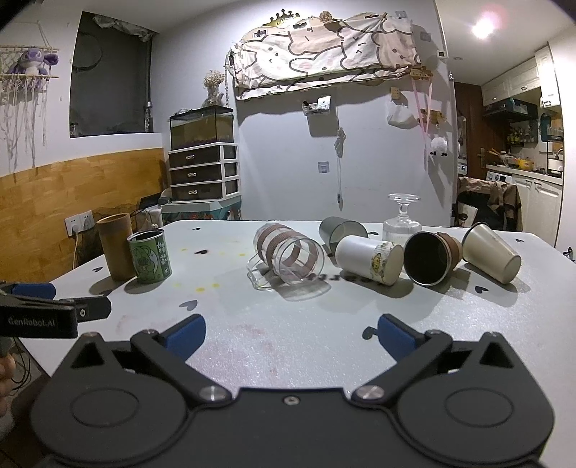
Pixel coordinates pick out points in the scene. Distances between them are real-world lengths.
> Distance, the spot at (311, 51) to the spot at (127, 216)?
117.4 centimetres
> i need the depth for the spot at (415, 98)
101.5 centimetres
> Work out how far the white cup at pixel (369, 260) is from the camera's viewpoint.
37.5 centimetres
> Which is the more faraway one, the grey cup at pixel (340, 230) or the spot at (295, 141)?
the spot at (295, 141)
